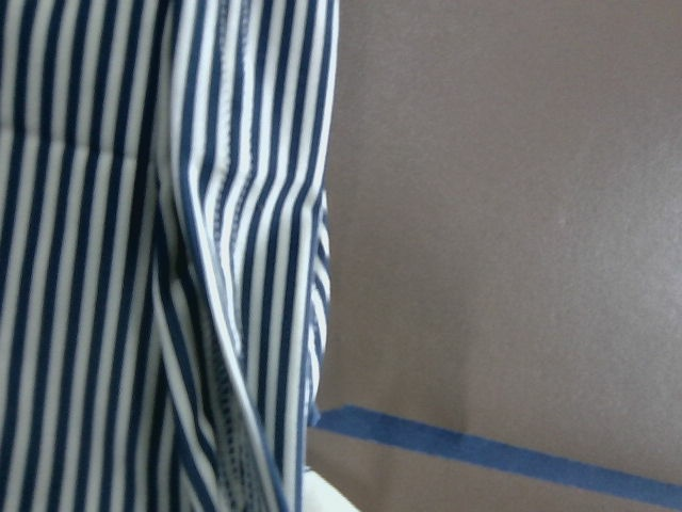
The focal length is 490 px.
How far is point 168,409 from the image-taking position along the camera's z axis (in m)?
0.142

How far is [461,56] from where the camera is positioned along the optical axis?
0.176m

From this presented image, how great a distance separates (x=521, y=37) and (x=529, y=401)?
5.33 inches

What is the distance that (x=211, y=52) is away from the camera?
14.2 centimetres

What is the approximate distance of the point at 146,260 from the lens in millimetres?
141

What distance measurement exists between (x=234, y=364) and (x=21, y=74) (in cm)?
9.7

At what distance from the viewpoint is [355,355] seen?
16.1 cm

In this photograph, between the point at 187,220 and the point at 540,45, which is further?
the point at 540,45

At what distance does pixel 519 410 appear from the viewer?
7.07 inches

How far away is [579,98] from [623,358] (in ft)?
0.345

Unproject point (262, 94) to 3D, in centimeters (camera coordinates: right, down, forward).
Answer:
(-2.4, -4.8, 14.9)

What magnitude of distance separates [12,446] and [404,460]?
115 millimetres

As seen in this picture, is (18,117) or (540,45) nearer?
(18,117)

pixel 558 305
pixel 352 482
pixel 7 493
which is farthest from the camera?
pixel 558 305

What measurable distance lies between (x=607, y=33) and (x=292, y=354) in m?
0.178

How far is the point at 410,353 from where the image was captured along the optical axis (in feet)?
0.544

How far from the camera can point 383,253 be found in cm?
16.4

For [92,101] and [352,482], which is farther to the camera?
[352,482]

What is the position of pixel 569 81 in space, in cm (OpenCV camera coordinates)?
(8.8, -6.7, 19.2)

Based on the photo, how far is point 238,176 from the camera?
0.145 metres

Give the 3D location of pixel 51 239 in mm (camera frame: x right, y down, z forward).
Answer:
(-79, -4, 134)

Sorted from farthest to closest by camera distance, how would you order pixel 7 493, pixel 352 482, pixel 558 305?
pixel 558 305 > pixel 352 482 > pixel 7 493

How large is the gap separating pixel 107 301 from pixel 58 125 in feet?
0.164
